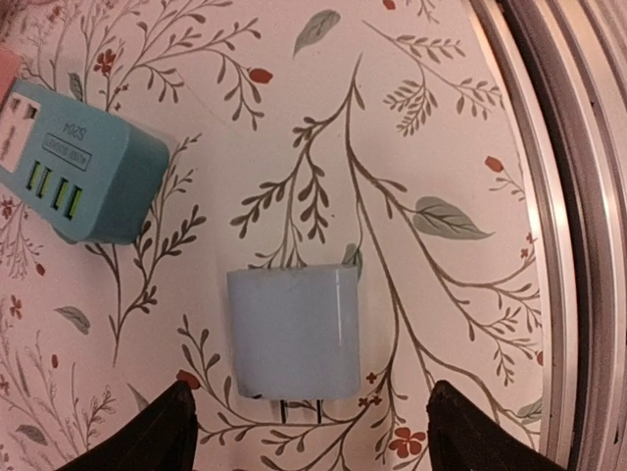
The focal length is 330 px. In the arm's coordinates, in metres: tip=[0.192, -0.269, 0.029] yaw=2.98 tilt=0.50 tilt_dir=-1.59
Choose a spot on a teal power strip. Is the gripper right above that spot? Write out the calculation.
Teal power strip: at (83, 172)
Going straight down, the gripper lands at: (312, 398)
Error right in the image ≈ -0.084 m
Error up in the image ≈ 0.074 m
Image right, in the arm's axes = (cos(yaw), sin(yaw)) = (cos(2.98), sin(2.98)) = (-0.987, 0.161)
Image up, in the arm's axes = (-sin(yaw), cos(yaw)) = (-0.161, -0.987)
Move = error right × image right + error up × image up = -0.084 × (-0.987, 0.161) + 0.074 × (-0.161, -0.987) = (0.071, -0.087) m
Goal = tip + move = (0.192, -0.269) + (0.071, -0.087) = (0.263, -0.356) m
Distance to move = √(0.071² + (-0.087)²) = 0.112 m
Lined up (within 0.02 m)? 0.112 ≥ 0.02, so no
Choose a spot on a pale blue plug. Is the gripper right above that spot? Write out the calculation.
Pale blue plug: at (292, 333)
Going straight down, the gripper lands at: (312, 398)
Error right in the image ≈ -0.006 m
Error up in the image ≈ 0.022 m
Image right, in the arm's axes = (cos(yaw), sin(yaw)) = (cos(2.98), sin(2.98)) = (-0.987, 0.161)
Image up, in the arm's axes = (-sin(yaw), cos(yaw)) = (-0.161, -0.987)
Move = error right × image right + error up × image up = -0.006 × (-0.987, 0.161) + 0.022 × (-0.161, -0.987) = (0.002, -0.023) m
Goal = tip + move = (0.192, -0.269) + (0.002, -0.023) = (0.194, -0.292) m
Distance to move = √(0.002² + (-0.023)²) = 0.023 m
Lined up (within 0.02 m)? 0.023 ≥ 0.02, so no
